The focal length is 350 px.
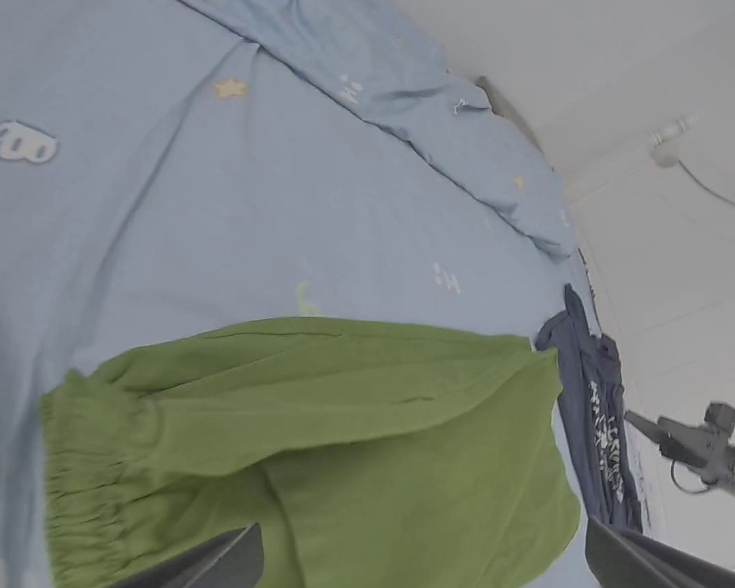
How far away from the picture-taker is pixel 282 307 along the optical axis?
25.3 centimetres

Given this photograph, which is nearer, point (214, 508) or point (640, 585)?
point (640, 585)

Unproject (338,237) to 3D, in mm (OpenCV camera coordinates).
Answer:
(-27, -51, 326)

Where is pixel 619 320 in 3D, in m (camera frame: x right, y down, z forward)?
(0.736, 0.057, 0.875)

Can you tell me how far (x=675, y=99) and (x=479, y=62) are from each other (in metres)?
0.791

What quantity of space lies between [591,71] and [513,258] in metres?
1.369

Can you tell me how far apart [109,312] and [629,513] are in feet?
2.757

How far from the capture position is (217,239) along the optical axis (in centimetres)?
24.5

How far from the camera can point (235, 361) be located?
0.200 meters

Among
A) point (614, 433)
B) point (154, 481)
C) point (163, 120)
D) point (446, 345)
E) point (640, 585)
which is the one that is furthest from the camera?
point (614, 433)

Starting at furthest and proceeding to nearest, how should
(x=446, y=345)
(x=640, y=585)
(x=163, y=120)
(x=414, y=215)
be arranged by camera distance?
(x=414, y=215) → (x=446, y=345) → (x=163, y=120) → (x=640, y=585)

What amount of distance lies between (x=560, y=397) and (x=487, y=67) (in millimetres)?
1429

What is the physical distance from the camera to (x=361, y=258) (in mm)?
334

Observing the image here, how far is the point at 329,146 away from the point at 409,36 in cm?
39.7

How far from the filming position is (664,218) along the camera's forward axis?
2.810ft

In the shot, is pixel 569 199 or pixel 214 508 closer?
pixel 214 508

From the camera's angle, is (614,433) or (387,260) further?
(614,433)

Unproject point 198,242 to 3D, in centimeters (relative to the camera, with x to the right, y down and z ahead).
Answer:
(-11.5, -3.7, 23.5)

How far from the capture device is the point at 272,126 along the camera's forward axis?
0.338 metres

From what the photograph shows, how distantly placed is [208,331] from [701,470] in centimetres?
51.8

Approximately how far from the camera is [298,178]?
1.076 feet

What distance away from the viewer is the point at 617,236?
3.190 feet

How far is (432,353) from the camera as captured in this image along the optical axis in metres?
0.324
